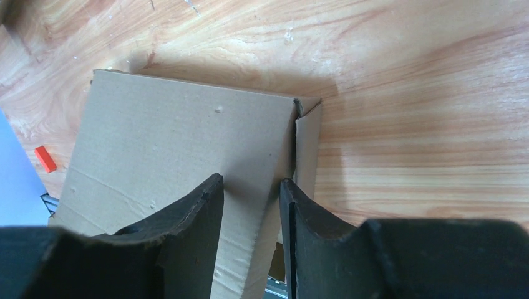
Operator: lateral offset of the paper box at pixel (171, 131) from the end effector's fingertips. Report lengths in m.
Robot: left 0.053 m
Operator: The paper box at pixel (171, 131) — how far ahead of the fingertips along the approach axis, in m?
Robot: around 0.038 m
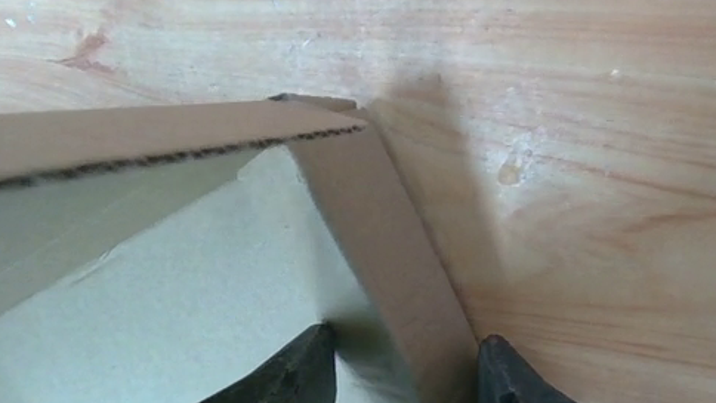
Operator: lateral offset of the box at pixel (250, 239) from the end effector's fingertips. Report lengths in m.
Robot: left 0.039 m
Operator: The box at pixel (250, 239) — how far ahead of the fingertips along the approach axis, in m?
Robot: around 0.024 m
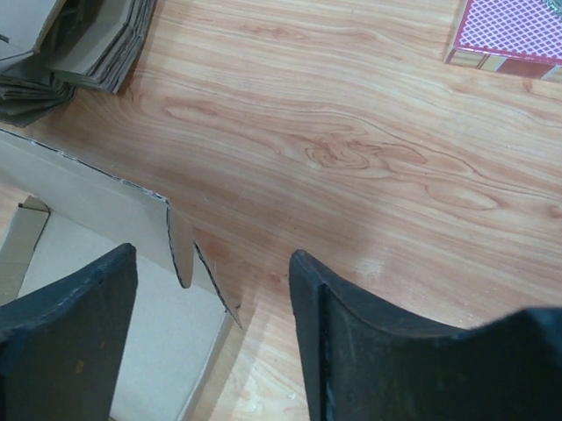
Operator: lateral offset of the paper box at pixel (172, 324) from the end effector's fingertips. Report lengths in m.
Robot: left 0.038 m
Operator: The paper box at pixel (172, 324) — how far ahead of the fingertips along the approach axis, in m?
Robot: around 0.040 m
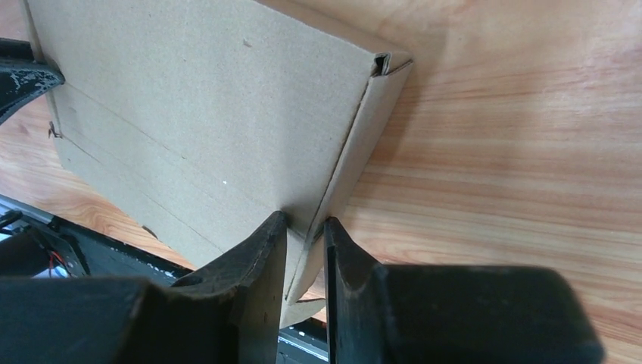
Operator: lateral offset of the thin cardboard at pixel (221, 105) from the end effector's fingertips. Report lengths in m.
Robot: left 0.035 m
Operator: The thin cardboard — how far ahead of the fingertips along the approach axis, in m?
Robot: around 0.030 m
